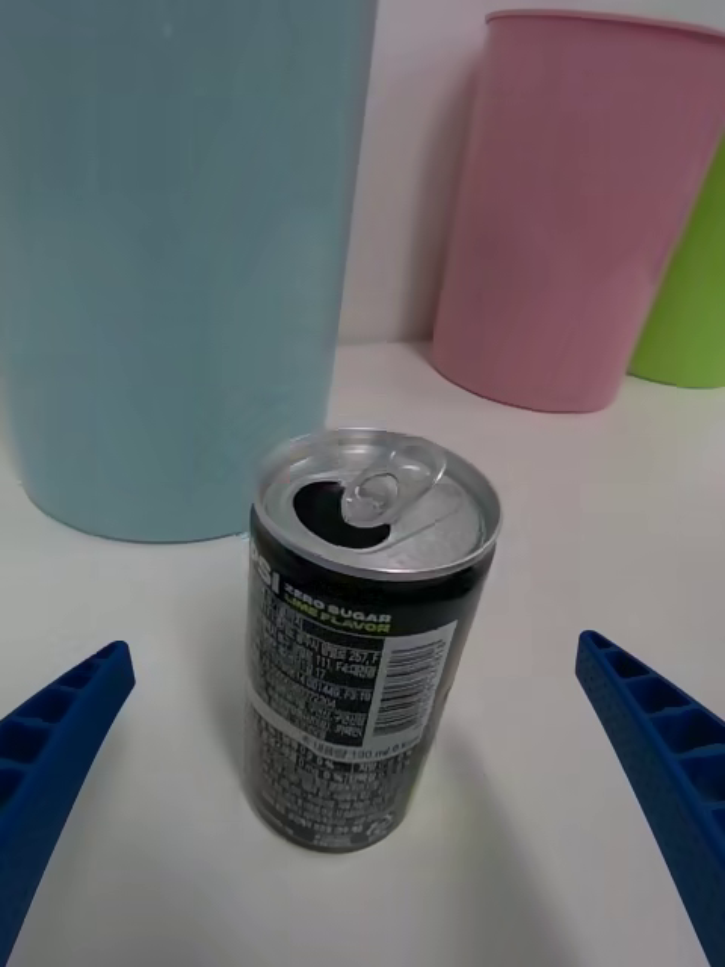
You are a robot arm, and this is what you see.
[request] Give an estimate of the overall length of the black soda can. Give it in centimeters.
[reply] 11.2
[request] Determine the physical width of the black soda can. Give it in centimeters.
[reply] 4.8
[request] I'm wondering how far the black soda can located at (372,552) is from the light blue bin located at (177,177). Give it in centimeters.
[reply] 13.9
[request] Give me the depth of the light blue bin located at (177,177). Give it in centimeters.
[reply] 18.0
